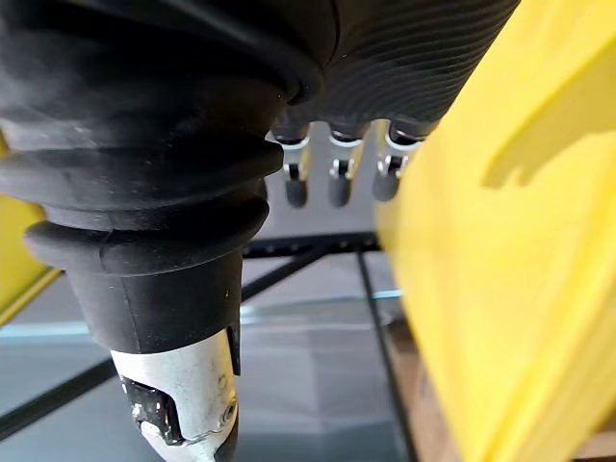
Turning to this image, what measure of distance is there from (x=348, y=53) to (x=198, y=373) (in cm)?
9.5

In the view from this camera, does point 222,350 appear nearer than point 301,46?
No

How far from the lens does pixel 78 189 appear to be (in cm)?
5.0

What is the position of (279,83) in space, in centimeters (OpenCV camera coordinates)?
(-0.4, -3.4, 6.2)

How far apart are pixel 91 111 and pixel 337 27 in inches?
1.89

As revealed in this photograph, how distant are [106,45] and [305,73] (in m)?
0.037

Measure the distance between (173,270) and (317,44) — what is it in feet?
0.181

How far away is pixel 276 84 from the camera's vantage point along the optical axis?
2.41 inches

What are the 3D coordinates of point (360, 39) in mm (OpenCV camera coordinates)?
(14, -48, 68)

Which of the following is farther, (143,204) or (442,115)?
(442,115)

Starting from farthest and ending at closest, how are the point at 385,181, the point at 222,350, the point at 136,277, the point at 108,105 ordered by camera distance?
the point at 385,181
the point at 222,350
the point at 136,277
the point at 108,105

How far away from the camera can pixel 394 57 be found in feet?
0.249

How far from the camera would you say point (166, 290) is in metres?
0.068

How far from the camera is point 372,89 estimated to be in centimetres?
8.7

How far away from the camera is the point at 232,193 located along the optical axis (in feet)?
0.218

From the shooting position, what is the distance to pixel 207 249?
6.2 cm

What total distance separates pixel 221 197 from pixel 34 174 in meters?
0.032

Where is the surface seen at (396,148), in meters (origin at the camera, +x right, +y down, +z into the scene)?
(0.048, -0.048, 0.145)

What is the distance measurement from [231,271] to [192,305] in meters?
0.013

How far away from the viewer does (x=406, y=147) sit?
0.470 feet

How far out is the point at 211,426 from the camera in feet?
0.306

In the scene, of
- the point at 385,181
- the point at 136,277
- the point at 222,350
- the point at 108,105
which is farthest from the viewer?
the point at 385,181

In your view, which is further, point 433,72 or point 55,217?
point 433,72
